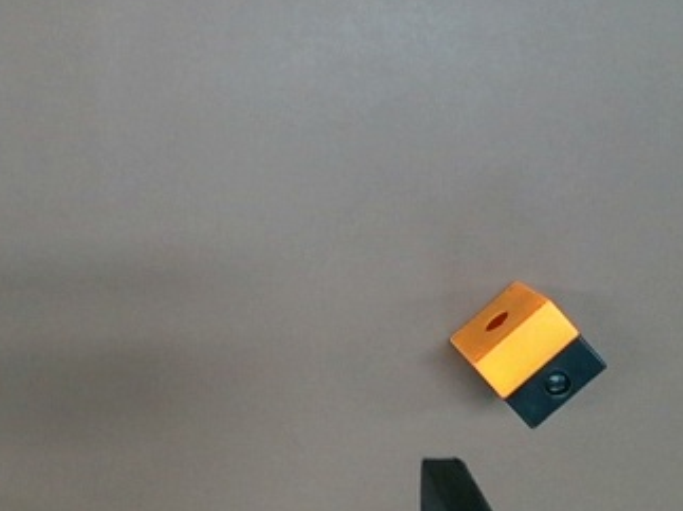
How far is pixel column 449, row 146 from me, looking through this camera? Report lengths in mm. I'd estimate 650 millimeters.
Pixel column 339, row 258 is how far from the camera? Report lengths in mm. Estimated at 654 millimeters.
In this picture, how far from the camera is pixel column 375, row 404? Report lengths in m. Pixel column 375, row 404 sits about 0.677 meters away.
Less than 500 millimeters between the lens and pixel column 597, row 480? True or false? False.
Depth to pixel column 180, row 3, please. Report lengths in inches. Approximately 24.0 inches.
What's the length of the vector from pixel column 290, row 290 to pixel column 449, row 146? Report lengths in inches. ~6.6 inches
